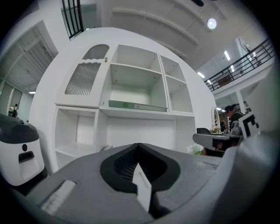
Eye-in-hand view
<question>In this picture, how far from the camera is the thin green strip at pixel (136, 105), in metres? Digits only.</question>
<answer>0.332</answer>
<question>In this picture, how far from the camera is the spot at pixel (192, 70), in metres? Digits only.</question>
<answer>1.244</answer>
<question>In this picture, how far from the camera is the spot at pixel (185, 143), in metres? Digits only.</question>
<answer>0.533</answer>
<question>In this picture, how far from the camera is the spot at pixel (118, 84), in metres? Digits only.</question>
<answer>0.609</answer>
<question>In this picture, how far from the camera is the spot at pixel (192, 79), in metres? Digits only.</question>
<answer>1.081</answer>
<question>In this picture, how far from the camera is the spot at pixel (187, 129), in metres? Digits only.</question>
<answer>0.530</answer>
